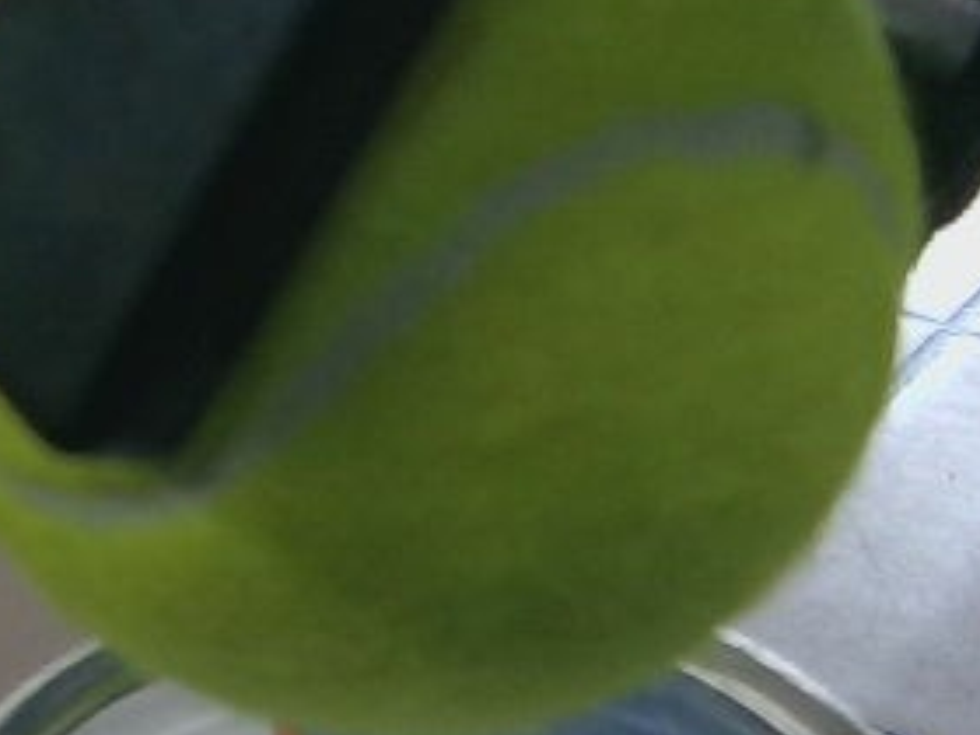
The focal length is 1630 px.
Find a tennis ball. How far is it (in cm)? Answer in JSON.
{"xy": [558, 386], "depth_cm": 10.9}
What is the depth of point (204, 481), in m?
0.109
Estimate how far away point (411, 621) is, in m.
0.112
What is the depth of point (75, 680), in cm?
16.2
